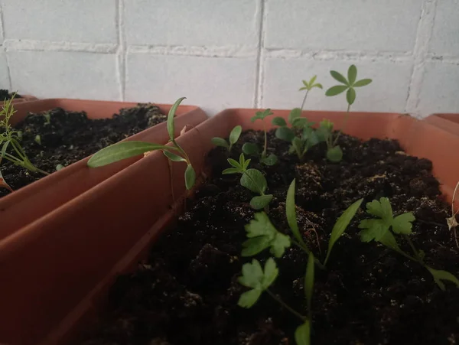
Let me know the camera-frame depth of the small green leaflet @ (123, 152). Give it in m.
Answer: Around 0.178 metres.
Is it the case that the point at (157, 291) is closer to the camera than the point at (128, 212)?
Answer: Yes.
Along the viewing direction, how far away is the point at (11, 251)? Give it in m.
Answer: Around 0.133 metres.
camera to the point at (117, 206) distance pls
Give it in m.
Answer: Around 0.175 metres.
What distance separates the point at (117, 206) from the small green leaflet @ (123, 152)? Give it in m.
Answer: Around 0.020 metres.
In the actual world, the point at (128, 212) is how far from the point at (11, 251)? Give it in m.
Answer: Around 0.054 metres.
